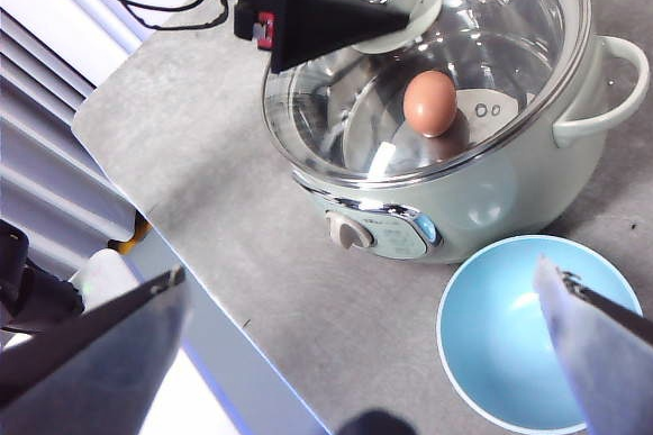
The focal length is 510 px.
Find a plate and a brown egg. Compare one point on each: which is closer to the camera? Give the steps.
Plate: pixel (527, 332), depth ≈ 34.7 cm
Brown egg: pixel (431, 100), depth ≈ 38.3 cm
Comparison: 34.7 < 38.3
Closer to the camera: plate
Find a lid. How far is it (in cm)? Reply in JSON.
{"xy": [495, 6], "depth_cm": 39.1}
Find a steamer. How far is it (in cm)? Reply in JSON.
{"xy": [506, 184], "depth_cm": 31.1}
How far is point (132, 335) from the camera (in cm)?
9.9
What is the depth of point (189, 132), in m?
0.647
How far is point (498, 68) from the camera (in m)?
0.426
